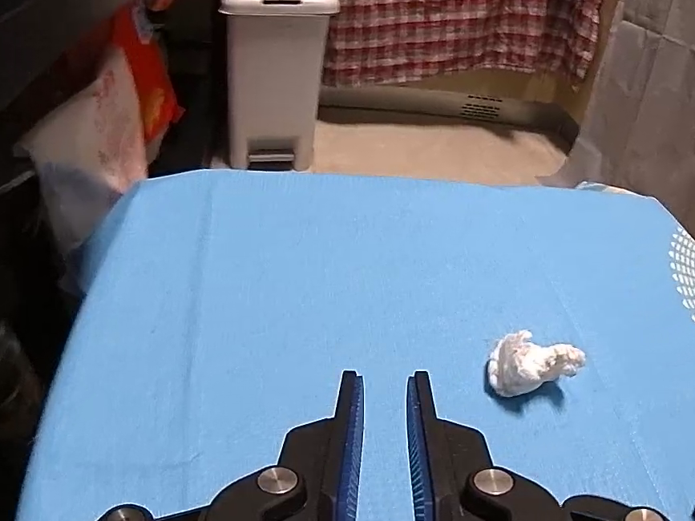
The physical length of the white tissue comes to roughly 4 cm.
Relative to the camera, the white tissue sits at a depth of 22 cm.
